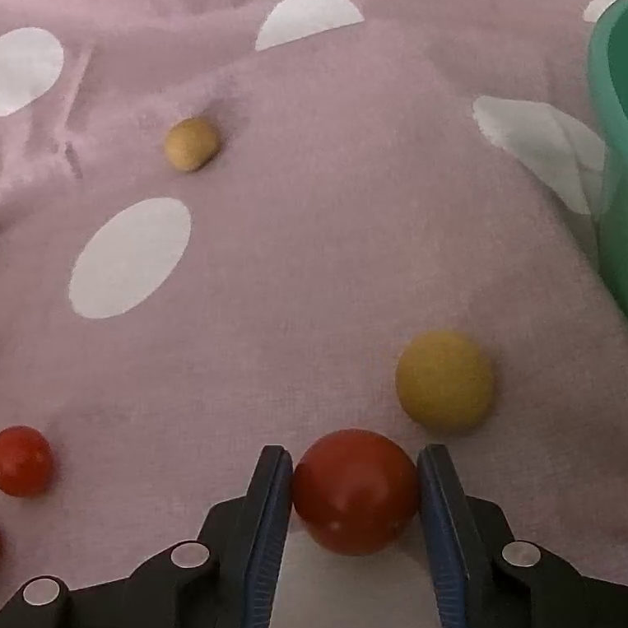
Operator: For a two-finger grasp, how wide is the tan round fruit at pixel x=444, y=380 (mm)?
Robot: It's about 27 millimetres across.
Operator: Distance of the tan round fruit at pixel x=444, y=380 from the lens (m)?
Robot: It's 0.129 metres away.
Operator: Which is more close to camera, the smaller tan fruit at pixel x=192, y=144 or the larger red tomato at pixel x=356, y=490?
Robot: Going with the larger red tomato.
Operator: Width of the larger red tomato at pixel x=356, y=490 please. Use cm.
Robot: roughly 2.9 centimetres
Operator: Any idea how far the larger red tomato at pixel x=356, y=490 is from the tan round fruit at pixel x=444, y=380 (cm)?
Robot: Best guess: 3.9 centimetres.
